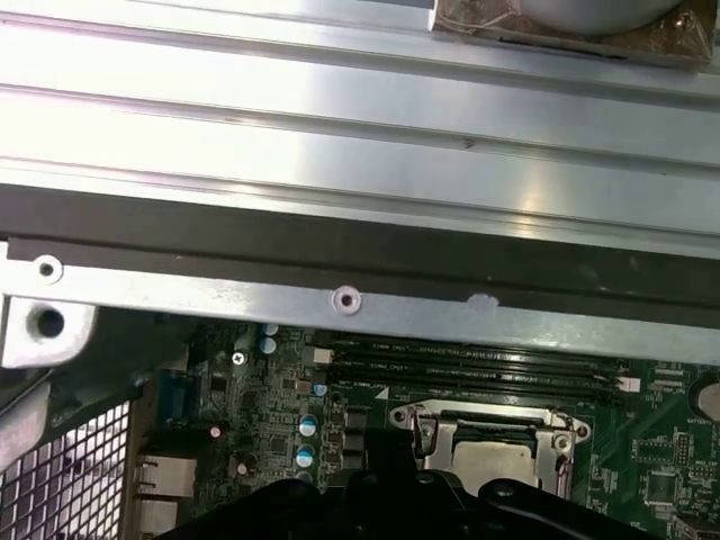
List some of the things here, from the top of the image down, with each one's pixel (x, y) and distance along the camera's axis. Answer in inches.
1. brown plastic-wrapped box: [684, 37]; 9.8 in
2. green computer motherboard: [277, 403]; 8.7 in

